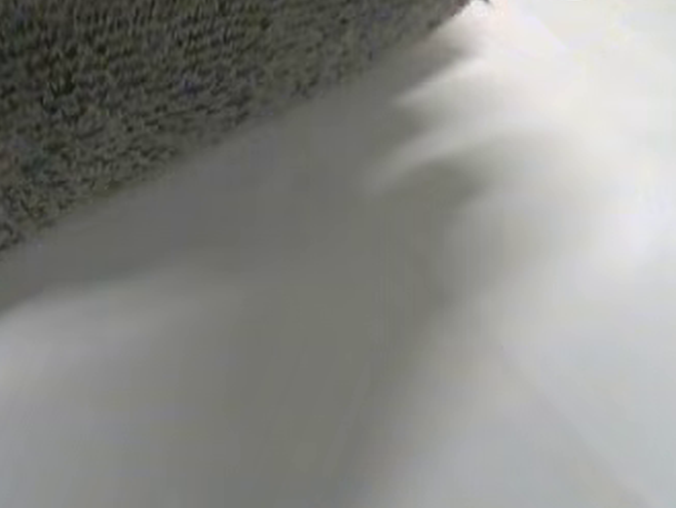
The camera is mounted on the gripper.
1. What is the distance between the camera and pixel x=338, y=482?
I'd say 0.133 m.
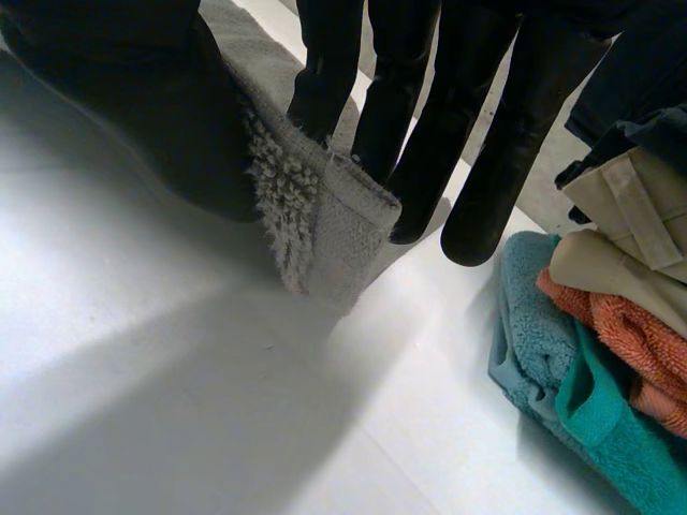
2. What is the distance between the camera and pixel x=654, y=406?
I'd say 0.206 m.
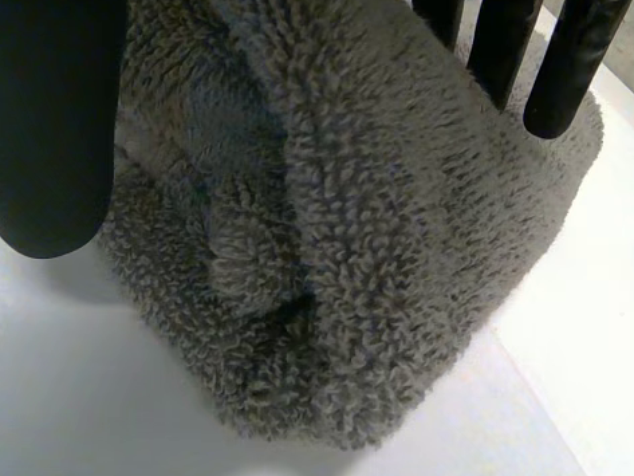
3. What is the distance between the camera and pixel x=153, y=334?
I'd say 0.114 m.
